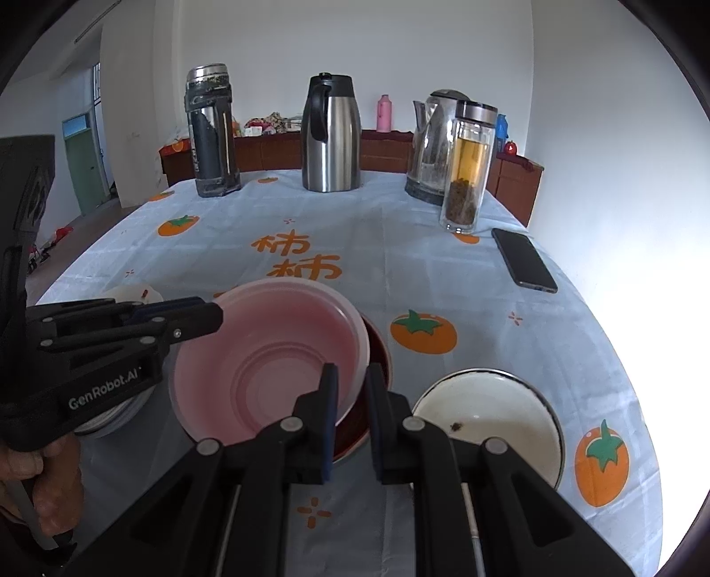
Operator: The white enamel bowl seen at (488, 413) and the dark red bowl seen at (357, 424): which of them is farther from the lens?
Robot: The white enamel bowl is the farther one.
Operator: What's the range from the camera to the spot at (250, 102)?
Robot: Estimated at 200.7 cm.
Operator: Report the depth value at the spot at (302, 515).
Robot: The camera is 12.7 cm from the spot at (302, 515).
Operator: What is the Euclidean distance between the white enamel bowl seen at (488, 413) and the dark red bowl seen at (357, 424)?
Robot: Around 10.8 cm, point to point.
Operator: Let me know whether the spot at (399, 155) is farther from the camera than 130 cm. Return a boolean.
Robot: true
